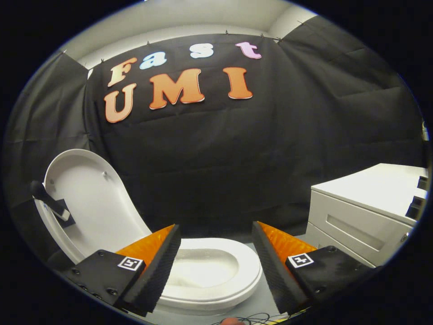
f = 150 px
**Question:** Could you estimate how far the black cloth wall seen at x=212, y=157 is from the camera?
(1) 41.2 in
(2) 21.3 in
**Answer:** (1) 41.2 in

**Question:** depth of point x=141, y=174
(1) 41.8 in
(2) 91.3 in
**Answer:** (1) 41.8 in

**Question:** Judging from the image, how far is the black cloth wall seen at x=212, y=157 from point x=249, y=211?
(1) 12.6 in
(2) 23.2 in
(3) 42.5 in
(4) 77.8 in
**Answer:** (2) 23.2 in

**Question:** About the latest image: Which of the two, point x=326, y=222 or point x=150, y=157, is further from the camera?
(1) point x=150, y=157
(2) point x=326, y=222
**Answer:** (1) point x=150, y=157

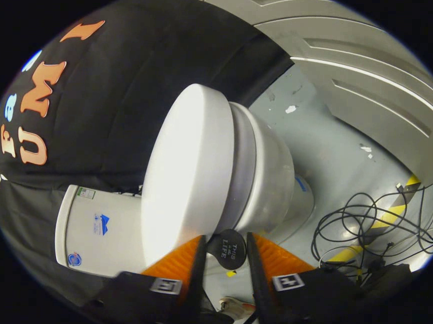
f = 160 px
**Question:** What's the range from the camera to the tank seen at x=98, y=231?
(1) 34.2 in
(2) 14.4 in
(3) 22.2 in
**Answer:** (2) 14.4 in

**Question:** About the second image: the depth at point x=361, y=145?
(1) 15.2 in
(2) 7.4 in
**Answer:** (1) 15.2 in

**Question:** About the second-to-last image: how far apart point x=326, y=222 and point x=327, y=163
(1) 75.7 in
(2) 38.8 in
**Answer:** (2) 38.8 in

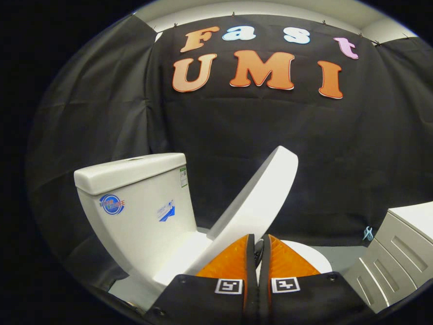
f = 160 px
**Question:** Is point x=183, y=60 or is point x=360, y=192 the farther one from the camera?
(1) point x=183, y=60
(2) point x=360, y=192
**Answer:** (1) point x=183, y=60

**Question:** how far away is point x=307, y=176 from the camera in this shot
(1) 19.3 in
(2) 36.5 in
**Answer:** (2) 36.5 in

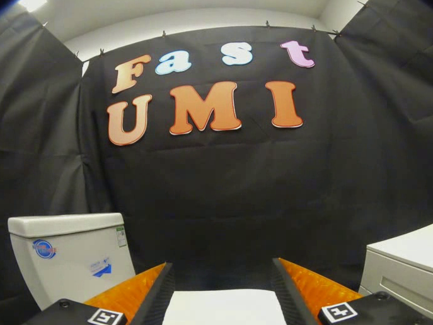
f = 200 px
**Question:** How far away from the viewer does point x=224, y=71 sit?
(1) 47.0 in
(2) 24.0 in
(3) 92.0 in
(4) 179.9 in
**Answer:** (1) 47.0 in

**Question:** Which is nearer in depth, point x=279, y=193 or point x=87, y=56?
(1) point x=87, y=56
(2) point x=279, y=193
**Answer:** (2) point x=279, y=193

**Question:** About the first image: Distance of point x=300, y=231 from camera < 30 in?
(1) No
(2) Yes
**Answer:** (1) No

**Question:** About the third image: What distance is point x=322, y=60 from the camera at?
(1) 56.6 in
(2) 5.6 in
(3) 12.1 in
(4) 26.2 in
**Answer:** (4) 26.2 in

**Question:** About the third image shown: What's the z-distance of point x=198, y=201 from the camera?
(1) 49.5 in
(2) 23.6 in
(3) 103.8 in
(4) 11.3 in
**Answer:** (1) 49.5 in

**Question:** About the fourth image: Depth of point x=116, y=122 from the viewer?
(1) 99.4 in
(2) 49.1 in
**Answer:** (2) 49.1 in

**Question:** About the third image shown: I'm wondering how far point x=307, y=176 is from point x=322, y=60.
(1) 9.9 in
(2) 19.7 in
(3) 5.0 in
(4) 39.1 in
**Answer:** (4) 39.1 in

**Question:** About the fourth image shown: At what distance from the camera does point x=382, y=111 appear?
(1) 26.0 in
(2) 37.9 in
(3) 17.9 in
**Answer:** (2) 37.9 in

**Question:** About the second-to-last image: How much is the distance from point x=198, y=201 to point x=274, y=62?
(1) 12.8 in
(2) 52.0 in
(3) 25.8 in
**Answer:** (2) 52.0 in

